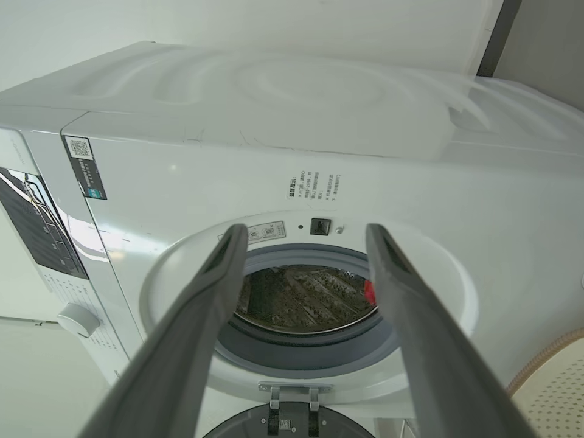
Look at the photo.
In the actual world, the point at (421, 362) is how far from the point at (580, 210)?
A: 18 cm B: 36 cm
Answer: B
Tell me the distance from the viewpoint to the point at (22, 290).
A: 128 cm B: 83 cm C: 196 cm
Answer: A
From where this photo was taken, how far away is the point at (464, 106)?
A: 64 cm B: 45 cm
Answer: B
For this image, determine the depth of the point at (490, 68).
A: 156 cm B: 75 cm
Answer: B
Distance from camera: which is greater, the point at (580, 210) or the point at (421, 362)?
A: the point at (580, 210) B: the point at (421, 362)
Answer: A
